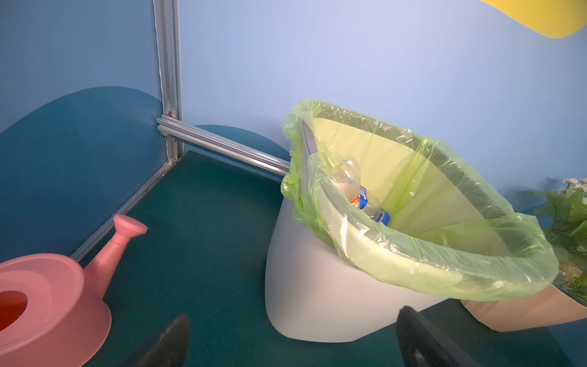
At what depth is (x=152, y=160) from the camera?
0.52 m

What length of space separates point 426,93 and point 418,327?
1.657 ft

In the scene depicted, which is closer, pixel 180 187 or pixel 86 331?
pixel 86 331

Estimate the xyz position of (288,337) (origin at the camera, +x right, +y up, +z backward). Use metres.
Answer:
(-0.001, -0.212, -0.345)

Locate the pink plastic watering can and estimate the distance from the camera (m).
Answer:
[54,295], 0.204 m

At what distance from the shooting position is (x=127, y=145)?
43.1 cm

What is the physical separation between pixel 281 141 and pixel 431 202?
1.204ft

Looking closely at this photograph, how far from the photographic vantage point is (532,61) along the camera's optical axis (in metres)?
0.38

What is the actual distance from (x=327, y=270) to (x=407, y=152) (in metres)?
0.25

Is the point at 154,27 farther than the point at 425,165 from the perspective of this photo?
Yes

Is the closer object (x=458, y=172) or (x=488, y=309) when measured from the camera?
(x=458, y=172)

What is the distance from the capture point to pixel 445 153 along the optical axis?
1.000 feet

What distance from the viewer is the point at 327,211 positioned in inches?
5.77

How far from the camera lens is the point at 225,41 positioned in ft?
1.40

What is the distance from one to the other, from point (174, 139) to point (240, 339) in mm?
480

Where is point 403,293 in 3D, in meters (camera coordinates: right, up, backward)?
(0.124, -0.092, -0.222)

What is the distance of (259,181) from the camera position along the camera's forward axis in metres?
0.60

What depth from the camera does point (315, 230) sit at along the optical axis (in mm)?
175

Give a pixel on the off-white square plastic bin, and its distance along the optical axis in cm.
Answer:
(318,285), 22.9 cm
